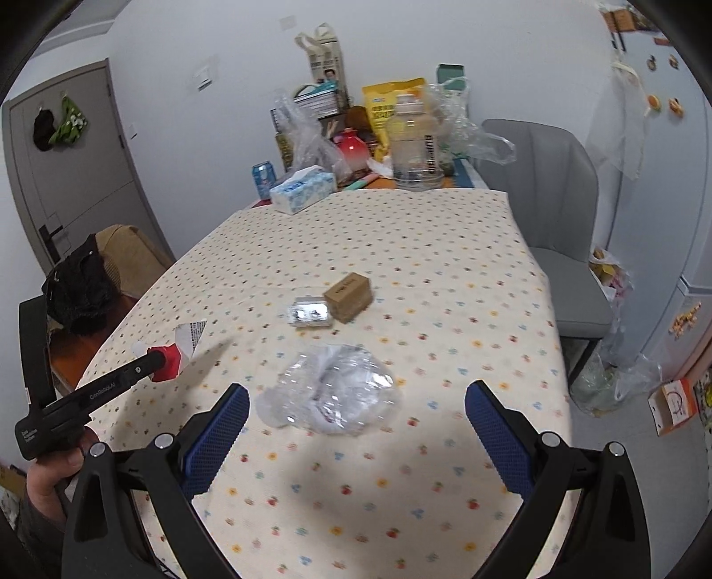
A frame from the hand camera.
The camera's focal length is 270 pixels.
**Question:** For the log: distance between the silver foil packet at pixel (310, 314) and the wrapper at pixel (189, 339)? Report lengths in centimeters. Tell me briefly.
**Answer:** Just about 13.1 cm.

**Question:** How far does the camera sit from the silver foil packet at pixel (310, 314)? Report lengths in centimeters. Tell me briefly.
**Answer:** Roughly 27.4 cm from the viewpoint.

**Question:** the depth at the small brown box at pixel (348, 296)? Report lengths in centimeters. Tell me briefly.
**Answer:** Approximately 27.7 cm.

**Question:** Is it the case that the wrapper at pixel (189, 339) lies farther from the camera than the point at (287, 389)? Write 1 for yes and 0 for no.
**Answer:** 1

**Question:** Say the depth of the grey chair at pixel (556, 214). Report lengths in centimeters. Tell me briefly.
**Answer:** About 74.5 cm from the camera.

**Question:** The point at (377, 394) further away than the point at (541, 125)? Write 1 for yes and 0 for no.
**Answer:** 0

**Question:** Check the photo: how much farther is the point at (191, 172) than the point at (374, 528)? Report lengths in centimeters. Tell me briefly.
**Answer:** Something like 103.4 cm.

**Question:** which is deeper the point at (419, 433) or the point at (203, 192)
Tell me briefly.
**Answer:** The point at (203, 192) lies farther out.

